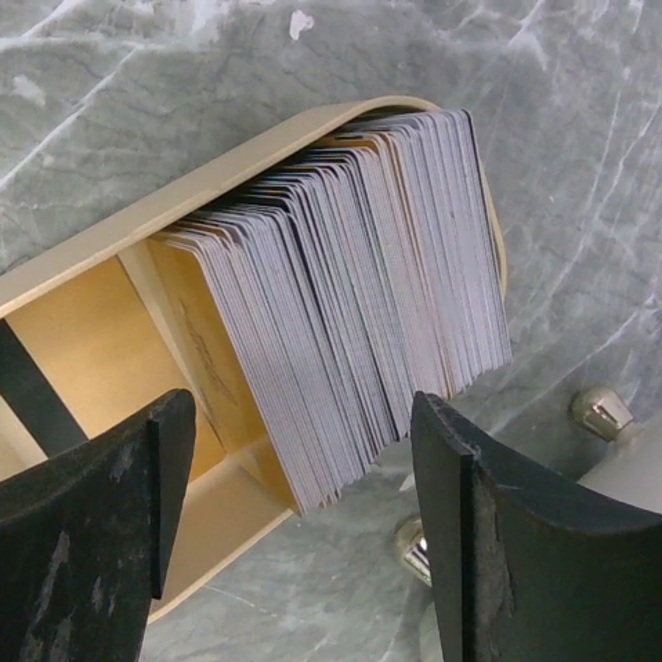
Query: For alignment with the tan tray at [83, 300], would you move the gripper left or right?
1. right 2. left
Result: 2
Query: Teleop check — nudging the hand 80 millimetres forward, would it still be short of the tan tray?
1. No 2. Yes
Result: 1
